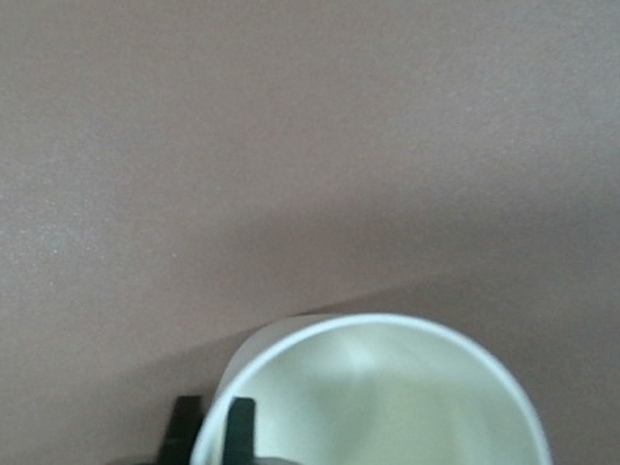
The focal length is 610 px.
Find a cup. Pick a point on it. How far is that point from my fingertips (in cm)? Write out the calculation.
Where the fingertips would meet: at (213, 455), depth: about 16.4 cm
Cup: at (391, 399), depth: about 20.3 cm
Forward = object depth - fingertip depth = 20.3 - 16.4 = 3.9 cm
Right of the fingertips: about 5.7 cm
Down from the fingertips: about -0.4 cm
Total distance = sqrt(forward^2 + right^2 + down^2) = sqrt(3.9^2 + 5.7^2 + (-0.4)^2) = 6.9 cm
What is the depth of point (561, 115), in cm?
21.3
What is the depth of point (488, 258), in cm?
21.1
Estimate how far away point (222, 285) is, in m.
0.21
